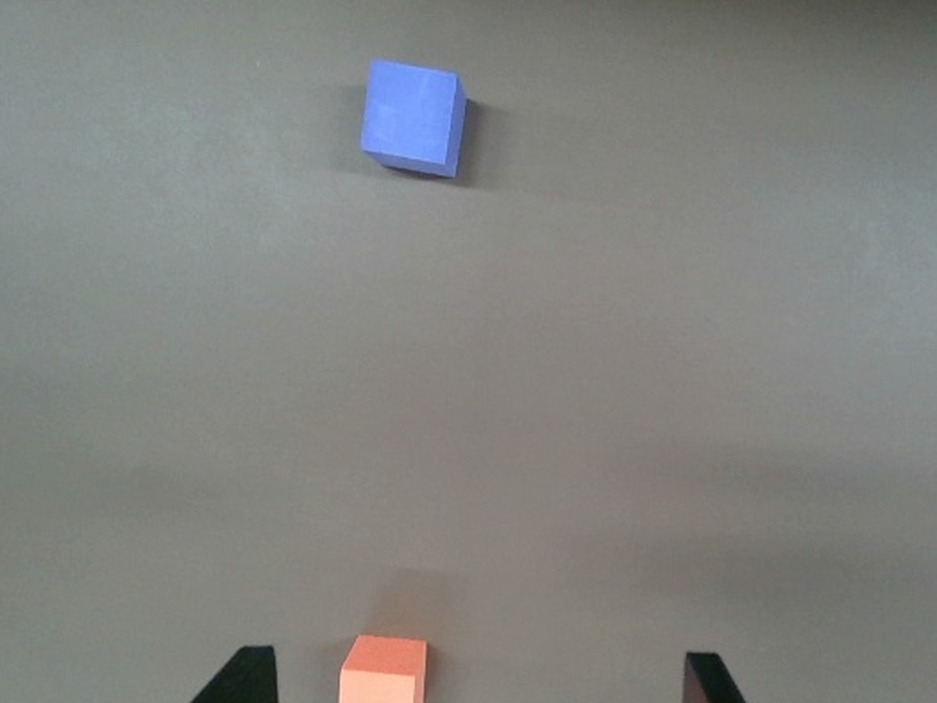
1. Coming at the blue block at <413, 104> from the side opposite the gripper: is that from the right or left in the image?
Left
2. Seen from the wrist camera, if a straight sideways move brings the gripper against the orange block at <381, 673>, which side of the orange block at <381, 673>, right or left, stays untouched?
Left
